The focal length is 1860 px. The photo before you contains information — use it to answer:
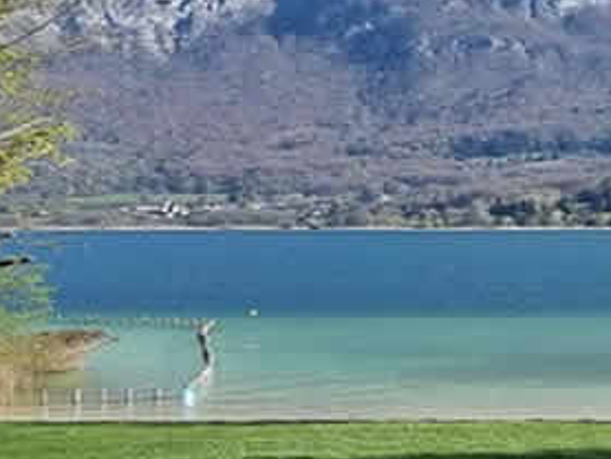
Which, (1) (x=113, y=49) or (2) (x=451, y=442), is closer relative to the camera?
(2) (x=451, y=442)

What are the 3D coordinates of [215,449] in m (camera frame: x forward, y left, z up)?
(23.97, 1.10, -2.76)

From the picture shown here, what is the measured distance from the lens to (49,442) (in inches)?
990

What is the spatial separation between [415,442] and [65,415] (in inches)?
882

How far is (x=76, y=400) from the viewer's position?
168 ft

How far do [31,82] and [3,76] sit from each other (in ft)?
24.5

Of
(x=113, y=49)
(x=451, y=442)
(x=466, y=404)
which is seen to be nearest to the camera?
(x=451, y=442)

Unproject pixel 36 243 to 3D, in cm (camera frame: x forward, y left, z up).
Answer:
(2697, 369, -19)

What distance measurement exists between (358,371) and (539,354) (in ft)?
30.4

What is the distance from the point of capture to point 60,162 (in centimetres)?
2432

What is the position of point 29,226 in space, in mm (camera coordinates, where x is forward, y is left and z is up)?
(29786, 4179, 59)

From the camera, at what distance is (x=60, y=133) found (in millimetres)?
23958

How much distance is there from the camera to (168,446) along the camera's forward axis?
960 inches

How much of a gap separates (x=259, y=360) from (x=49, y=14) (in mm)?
43565

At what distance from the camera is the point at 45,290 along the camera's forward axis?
38.1m

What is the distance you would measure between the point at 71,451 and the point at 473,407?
22.9 metres

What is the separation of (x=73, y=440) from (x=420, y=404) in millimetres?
21883

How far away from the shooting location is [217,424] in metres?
29.3

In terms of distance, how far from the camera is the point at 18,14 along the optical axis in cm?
2056

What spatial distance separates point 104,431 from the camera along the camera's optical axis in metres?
27.7

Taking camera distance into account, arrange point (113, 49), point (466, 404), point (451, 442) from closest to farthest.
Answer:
point (451, 442) < point (113, 49) < point (466, 404)
